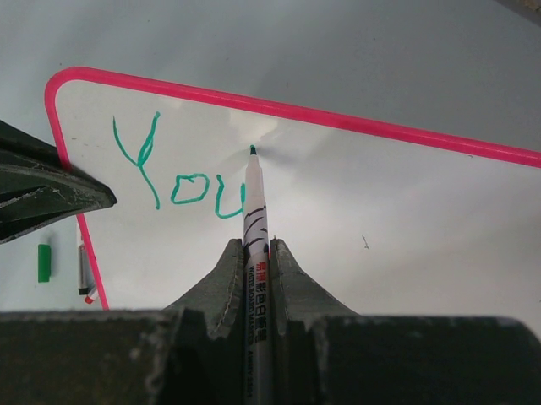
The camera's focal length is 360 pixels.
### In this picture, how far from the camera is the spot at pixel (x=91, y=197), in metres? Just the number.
0.220

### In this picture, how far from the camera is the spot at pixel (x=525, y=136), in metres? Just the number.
0.393

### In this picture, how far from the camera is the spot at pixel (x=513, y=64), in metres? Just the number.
0.404

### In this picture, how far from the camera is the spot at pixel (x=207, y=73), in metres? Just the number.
0.417

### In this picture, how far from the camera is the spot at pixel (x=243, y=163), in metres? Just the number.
0.195

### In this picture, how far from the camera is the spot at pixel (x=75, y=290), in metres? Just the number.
0.393

